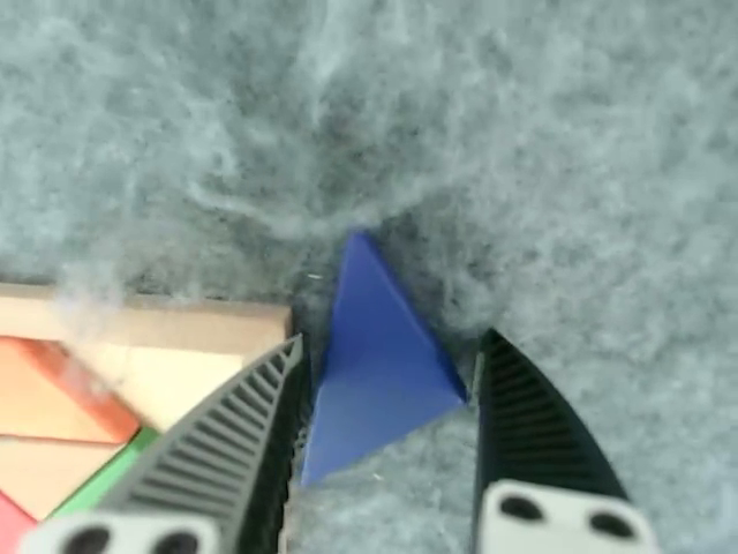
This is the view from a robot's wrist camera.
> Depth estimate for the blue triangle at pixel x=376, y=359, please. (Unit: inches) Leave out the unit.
4.5
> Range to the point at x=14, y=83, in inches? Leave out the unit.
4.0
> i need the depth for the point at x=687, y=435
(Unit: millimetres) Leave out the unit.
118
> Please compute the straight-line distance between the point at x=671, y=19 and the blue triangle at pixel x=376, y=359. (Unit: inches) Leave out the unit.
3.3
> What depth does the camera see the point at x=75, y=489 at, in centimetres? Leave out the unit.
12.8
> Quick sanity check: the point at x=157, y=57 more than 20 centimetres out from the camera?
Nope
